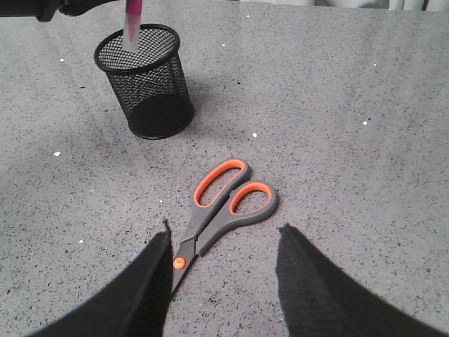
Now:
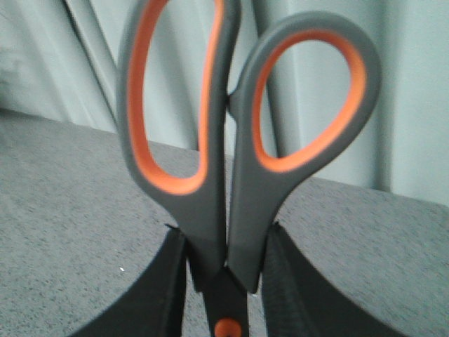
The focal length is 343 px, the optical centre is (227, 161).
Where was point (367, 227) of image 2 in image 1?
[218, 20]
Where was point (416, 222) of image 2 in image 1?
[249, 13]
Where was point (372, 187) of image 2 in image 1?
[227, 0]
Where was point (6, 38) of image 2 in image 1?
out of view
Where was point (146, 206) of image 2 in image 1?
[54, 31]
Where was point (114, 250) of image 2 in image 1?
[32, 56]
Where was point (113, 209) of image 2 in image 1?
[26, 36]
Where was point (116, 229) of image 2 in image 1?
[31, 46]
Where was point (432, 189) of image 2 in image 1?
out of view
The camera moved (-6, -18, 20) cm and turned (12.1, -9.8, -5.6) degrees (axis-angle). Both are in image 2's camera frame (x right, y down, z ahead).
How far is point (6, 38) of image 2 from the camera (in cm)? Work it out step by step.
In image 1: out of view, so can't triangulate
Depth ~ 69.4 cm
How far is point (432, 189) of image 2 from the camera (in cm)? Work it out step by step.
In image 1: out of view, so can't triangulate
Depth ~ 41.2 cm
